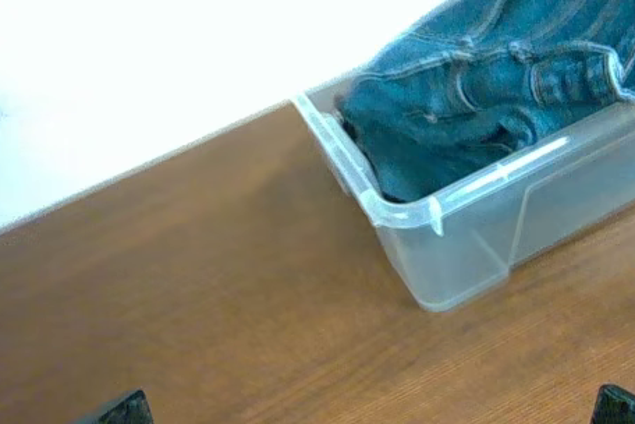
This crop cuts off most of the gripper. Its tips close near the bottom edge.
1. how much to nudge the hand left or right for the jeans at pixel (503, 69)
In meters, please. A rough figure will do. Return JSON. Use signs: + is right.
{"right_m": 0.07}
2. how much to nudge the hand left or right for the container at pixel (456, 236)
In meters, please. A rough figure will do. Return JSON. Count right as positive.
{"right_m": 0.05}
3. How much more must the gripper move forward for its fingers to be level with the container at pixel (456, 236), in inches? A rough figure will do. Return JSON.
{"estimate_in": 7}
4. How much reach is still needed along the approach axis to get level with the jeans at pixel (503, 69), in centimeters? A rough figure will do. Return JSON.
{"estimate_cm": 20}
